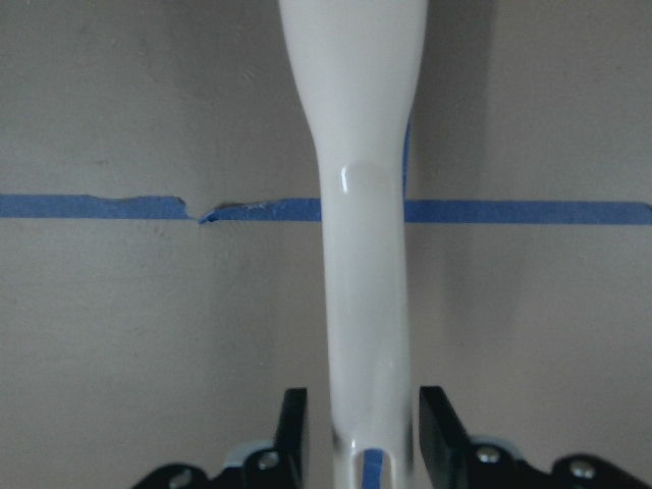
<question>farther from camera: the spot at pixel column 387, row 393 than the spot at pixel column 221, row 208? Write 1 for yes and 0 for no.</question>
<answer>0</answer>
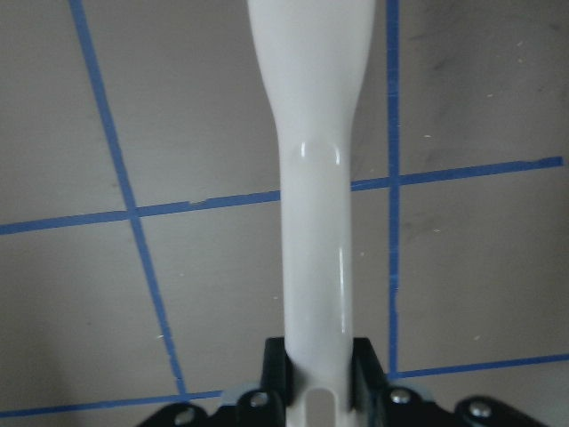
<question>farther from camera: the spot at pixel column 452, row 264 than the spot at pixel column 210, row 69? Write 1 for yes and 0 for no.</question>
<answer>1</answer>
